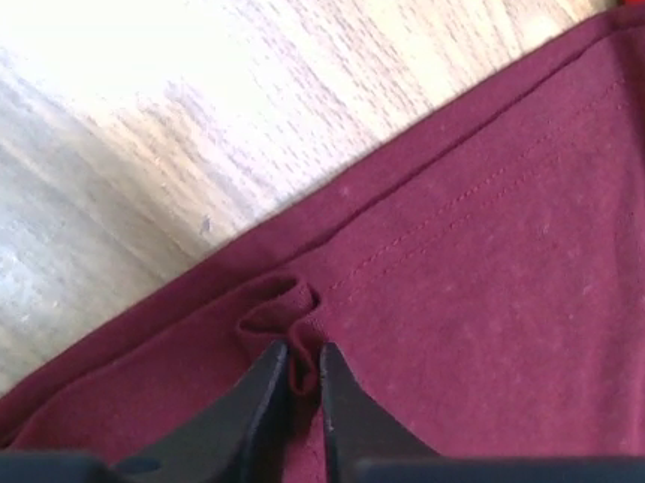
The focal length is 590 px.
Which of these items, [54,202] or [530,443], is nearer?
[54,202]

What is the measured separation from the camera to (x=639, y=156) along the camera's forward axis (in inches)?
7.35

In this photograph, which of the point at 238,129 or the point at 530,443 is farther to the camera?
the point at 530,443

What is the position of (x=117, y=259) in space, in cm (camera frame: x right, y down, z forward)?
(-5.1, 0.5, 14.7)

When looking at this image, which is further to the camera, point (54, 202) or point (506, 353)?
point (506, 353)

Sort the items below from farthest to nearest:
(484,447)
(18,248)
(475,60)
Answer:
(484,447) → (475,60) → (18,248)

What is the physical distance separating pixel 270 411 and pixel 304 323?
0.189 ft

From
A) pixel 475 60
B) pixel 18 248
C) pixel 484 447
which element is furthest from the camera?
pixel 484 447

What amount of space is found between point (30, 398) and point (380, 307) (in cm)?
9.6

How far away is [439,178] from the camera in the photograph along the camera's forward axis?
16.7cm

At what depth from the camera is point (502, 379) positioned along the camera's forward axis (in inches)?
7.33

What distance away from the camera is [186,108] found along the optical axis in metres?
0.15

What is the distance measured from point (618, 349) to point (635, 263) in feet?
0.10

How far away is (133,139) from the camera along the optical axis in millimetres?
143

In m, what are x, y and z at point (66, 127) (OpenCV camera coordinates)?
(-0.060, -0.026, 0.139)

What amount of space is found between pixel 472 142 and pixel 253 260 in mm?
70

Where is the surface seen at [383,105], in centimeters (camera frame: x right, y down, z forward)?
(1.7, -3.6, 16.1)

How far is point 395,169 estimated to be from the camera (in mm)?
164

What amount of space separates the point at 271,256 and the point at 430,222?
1.85 inches

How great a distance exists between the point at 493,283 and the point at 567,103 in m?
0.06

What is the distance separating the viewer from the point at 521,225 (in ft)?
0.59

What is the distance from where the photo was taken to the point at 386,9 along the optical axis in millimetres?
156

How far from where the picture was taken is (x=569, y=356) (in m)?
0.19
